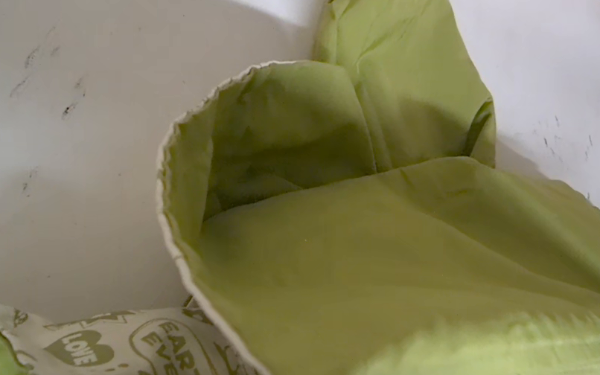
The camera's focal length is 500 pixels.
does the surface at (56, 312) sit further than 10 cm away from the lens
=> Yes
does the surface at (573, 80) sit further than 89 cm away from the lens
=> No
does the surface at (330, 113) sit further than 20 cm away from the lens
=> Yes
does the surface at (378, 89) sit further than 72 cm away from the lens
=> No
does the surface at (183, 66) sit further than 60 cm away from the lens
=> No
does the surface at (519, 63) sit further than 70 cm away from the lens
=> No
